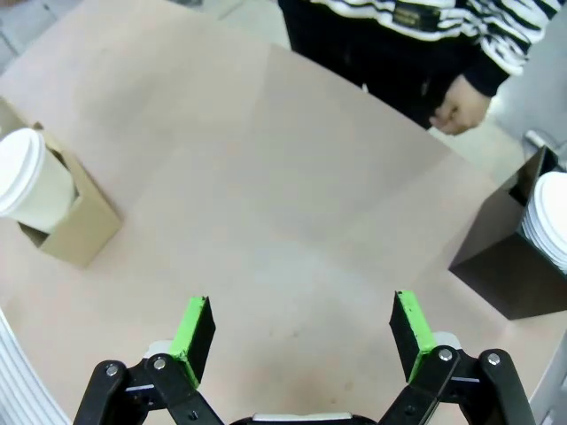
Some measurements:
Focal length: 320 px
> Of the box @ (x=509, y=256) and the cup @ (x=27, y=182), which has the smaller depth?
Pretty sure it's the box.
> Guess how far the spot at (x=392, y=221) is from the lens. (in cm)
The spot at (x=392, y=221) sits about 35.6 centimetres away.
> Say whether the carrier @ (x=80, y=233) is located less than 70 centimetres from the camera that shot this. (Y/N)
Y
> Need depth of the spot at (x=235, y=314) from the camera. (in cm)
Close to 33.0 centimetres.
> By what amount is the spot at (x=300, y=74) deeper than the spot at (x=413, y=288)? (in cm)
It's 10.7 centimetres farther away.
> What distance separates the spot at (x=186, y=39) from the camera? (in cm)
48.2 centimetres from the camera.
